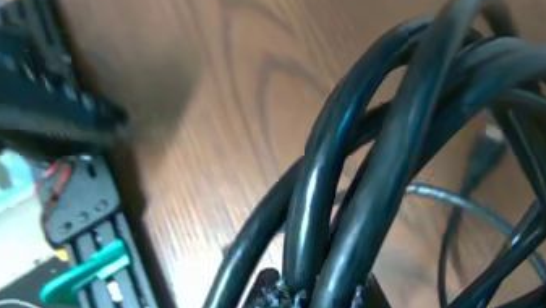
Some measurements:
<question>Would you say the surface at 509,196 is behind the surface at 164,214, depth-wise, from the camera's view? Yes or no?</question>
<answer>No</answer>
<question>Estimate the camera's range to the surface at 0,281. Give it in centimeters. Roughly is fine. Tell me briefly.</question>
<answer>That's 151 centimeters.</answer>
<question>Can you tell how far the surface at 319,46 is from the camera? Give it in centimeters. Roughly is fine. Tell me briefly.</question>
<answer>I'd say 48 centimeters.</answer>
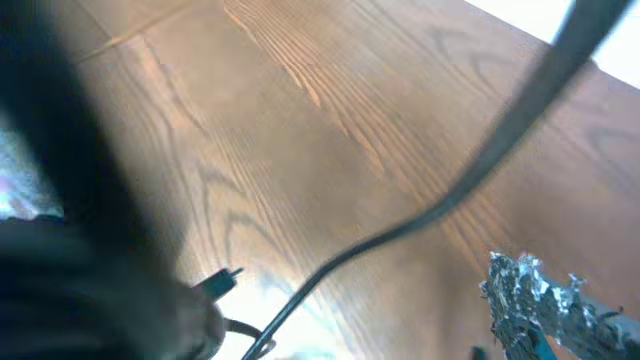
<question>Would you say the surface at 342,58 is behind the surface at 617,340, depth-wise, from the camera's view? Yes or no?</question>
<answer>Yes</answer>
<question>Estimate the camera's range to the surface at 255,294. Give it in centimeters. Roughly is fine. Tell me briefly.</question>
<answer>That's 42 centimeters.</answer>
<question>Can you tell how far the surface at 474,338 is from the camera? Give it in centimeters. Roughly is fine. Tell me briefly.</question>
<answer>I'd say 35 centimeters.</answer>
